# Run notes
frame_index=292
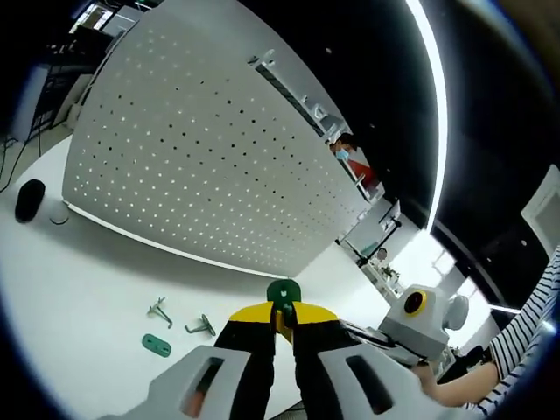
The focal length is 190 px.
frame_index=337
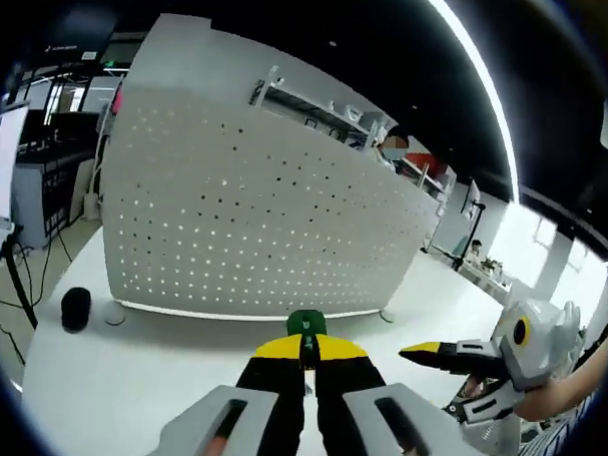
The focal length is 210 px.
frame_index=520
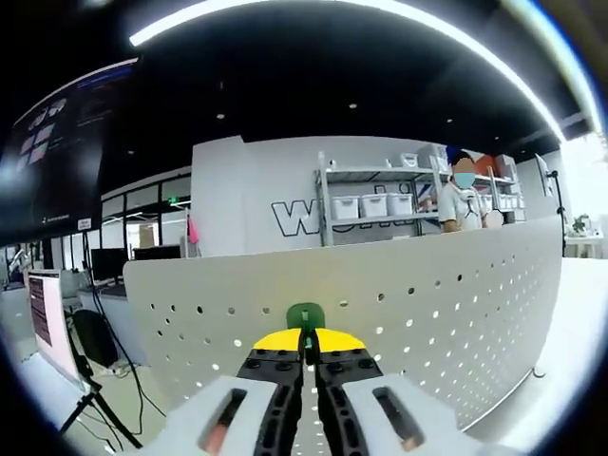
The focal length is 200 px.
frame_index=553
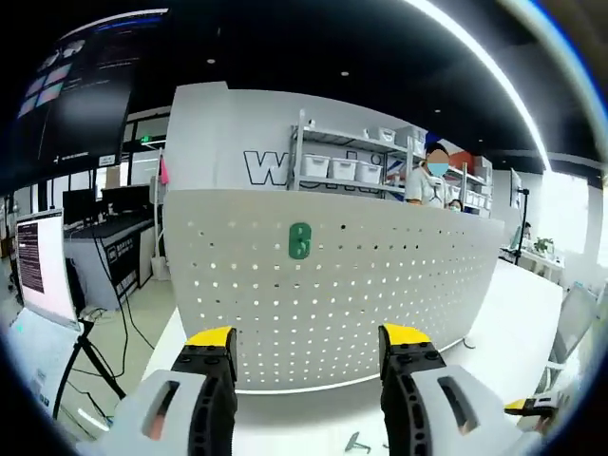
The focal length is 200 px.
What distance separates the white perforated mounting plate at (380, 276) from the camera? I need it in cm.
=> around 27.1 cm
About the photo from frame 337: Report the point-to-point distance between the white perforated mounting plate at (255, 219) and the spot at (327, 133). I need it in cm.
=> around 298.7 cm
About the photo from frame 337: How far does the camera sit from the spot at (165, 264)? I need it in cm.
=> around 28.6 cm
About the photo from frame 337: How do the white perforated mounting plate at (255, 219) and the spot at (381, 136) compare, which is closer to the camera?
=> the white perforated mounting plate at (255, 219)
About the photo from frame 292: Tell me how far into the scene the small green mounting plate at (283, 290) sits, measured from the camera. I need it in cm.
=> around 12.6 cm
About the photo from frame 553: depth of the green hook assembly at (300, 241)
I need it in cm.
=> around 23.5 cm
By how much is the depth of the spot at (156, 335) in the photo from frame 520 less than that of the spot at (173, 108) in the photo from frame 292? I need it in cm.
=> 7.3 cm
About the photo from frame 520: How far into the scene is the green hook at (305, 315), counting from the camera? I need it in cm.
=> around 12.2 cm
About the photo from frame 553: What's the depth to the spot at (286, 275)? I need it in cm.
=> around 24.2 cm
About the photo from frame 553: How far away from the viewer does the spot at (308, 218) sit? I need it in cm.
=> around 23.0 cm
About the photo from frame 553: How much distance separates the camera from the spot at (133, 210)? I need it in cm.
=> around 205.1 cm
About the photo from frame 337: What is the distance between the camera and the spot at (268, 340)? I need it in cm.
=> around 35.9 cm
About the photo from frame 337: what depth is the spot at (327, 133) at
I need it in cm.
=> around 293.2 cm
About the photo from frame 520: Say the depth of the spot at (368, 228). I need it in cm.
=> around 268.7 cm
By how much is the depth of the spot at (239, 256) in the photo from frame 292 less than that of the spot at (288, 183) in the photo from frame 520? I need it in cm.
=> 219.9 cm
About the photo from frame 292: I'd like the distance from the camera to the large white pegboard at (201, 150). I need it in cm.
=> around 25.8 cm
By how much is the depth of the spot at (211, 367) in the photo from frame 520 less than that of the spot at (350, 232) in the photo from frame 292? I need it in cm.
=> 471.9 cm
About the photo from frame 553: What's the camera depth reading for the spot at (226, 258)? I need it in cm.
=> around 22.3 cm
